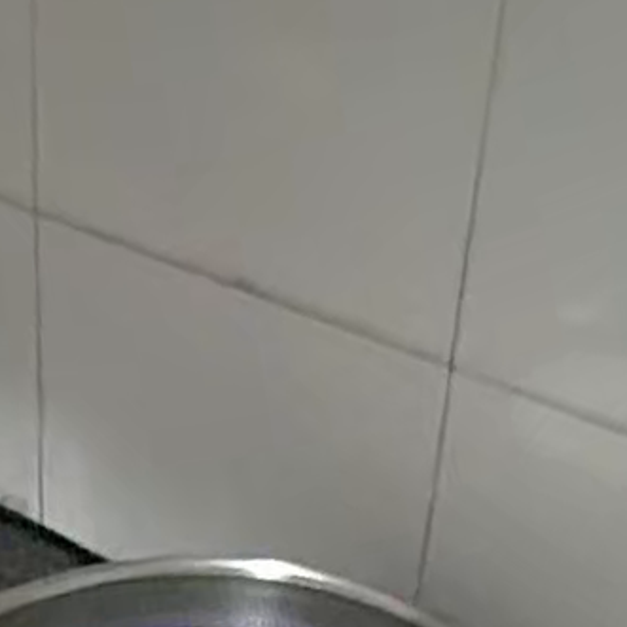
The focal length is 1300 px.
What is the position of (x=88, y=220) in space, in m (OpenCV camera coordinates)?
(-0.148, -0.060, 0.885)

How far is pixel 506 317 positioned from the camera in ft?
3.433

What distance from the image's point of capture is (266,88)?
1102 mm

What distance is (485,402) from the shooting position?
78.4 cm

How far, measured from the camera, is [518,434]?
78.9 cm

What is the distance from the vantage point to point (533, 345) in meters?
1.093

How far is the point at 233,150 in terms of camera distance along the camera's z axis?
1151 mm

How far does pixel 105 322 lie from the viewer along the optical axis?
98.4 centimetres

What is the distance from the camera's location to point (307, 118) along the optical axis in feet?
3.788

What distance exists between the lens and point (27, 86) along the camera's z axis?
795 millimetres
